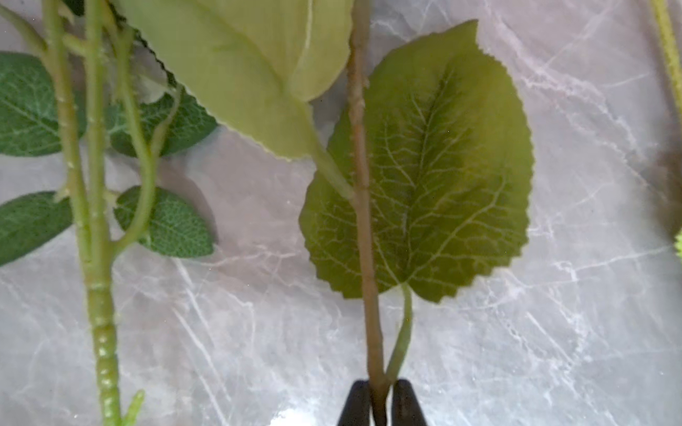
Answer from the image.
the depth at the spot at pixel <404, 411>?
8.0 cm
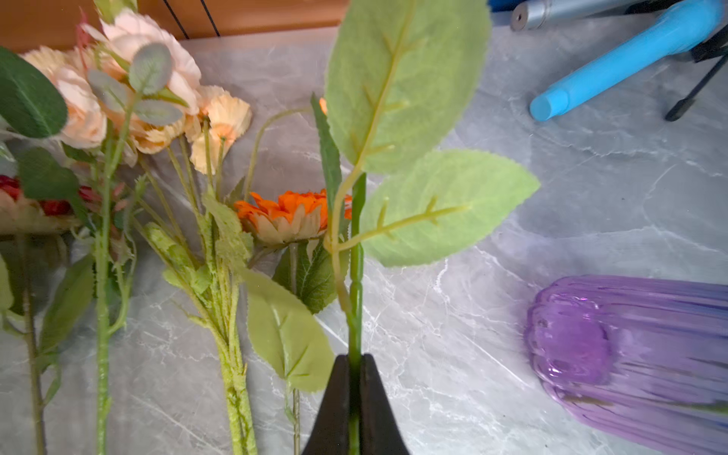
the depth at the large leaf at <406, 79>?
6.4 cm
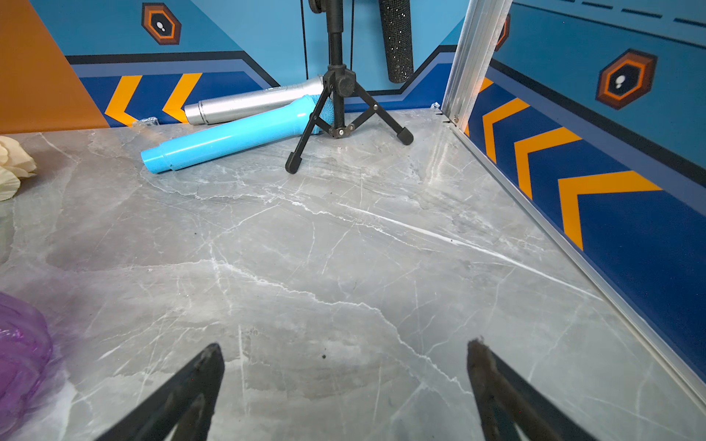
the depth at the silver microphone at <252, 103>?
37.6 cm
